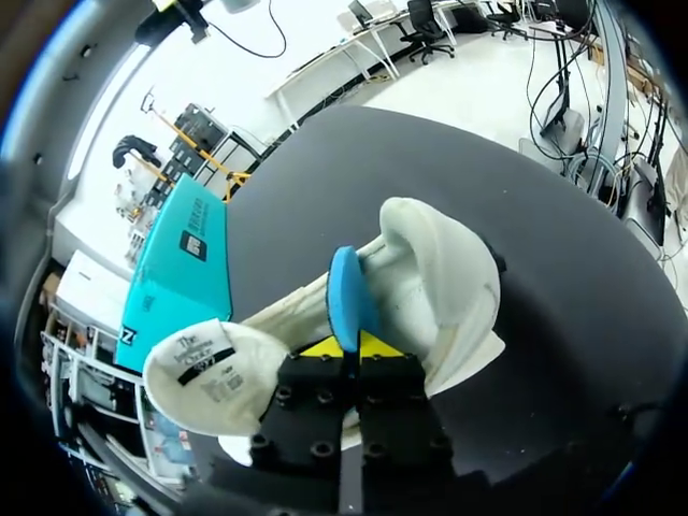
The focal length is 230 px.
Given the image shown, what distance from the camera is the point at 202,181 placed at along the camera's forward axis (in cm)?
244.4

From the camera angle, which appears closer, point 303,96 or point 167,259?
point 167,259

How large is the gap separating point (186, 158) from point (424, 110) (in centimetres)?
248.3

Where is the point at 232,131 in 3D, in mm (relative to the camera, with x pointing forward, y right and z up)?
(2045, -1306, 1373)

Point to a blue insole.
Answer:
[346, 298]

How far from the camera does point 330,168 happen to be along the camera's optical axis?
1.106ft

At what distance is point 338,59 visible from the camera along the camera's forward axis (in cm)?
218.3

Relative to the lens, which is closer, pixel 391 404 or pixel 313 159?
pixel 391 404

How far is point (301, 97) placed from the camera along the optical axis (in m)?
2.400

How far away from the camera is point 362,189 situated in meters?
0.271

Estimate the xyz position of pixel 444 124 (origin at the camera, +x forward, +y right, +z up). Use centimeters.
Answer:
(25.3, 13.1, 17.6)

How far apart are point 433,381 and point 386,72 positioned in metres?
3.474

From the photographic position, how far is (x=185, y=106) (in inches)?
68.54

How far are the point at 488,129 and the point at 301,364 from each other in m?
1.665

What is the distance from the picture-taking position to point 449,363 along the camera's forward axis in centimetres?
8.7

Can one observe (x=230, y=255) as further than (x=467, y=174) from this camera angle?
Yes

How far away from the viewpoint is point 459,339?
0.284 feet

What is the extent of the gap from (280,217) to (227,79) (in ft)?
9.272
